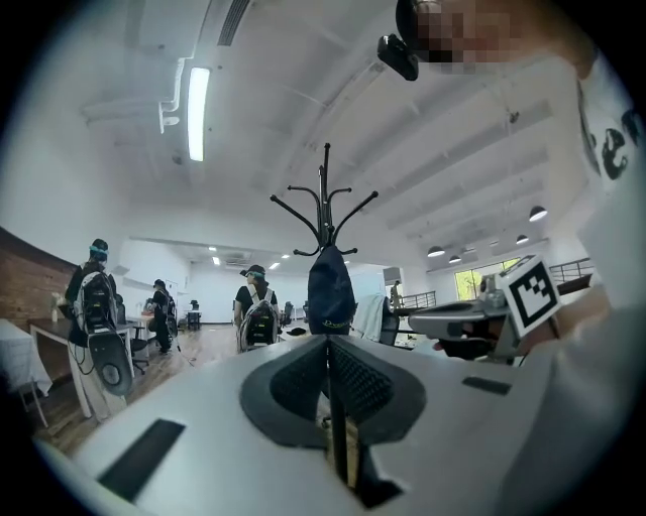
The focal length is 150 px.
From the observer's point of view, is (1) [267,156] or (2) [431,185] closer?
(1) [267,156]

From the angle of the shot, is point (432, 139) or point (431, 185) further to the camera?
point (431, 185)

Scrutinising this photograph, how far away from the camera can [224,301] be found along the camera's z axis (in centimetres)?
522.5

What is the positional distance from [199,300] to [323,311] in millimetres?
6627

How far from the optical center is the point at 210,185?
8.145 feet

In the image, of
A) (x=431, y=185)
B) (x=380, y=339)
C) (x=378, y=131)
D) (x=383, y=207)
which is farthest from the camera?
(x=383, y=207)

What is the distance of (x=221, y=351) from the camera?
2.864 meters

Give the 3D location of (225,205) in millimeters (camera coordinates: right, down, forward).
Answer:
(-1964, -1044, 2636)

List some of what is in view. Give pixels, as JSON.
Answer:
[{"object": "ceiling strip light", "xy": [197, 113]}]

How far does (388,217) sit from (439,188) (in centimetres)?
177.1

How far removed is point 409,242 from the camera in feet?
18.946

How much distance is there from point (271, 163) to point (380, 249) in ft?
12.880

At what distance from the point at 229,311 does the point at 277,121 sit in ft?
20.463

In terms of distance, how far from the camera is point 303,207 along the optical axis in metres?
3.638

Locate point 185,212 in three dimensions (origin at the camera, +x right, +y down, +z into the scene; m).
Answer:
(-2.574, -0.840, 2.176)

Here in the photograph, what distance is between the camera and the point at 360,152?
2416 millimetres

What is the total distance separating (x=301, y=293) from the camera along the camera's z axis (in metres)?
6.301

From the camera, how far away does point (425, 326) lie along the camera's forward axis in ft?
0.565
